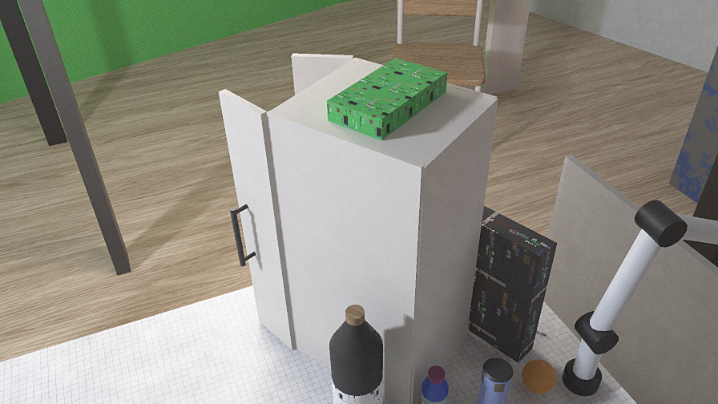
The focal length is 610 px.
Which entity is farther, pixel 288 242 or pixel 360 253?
pixel 288 242

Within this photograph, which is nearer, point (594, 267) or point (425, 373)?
point (425, 373)

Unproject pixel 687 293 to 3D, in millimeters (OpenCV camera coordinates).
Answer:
(733, 205, 1370)

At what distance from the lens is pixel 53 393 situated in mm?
1215

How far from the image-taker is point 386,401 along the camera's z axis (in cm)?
118.7

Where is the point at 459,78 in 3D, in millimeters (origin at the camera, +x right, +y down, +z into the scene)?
(455, -556, 2774)

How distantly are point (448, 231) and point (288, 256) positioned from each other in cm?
30.8

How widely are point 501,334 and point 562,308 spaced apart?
2.224 feet

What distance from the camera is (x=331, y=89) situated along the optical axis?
3.302ft

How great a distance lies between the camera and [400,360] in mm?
1088

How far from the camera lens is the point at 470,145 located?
0.939 m

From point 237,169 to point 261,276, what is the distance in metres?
0.249

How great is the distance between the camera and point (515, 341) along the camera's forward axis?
4.018ft

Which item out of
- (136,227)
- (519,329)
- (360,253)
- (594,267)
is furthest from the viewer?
(136,227)

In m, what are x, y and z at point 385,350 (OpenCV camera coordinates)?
(0.048, 0.266, 1.099)

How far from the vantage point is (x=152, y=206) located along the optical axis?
282.6cm

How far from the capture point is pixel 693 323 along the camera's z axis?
1.375m

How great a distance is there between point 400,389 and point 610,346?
0.389 meters

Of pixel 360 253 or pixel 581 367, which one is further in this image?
pixel 581 367

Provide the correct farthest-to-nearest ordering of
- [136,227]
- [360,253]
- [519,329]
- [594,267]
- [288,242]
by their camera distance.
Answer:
[136,227] → [594,267] → [519,329] → [288,242] → [360,253]

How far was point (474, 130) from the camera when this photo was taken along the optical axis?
3.055 feet

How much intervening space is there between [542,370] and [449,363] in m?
0.186

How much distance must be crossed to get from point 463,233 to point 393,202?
221mm
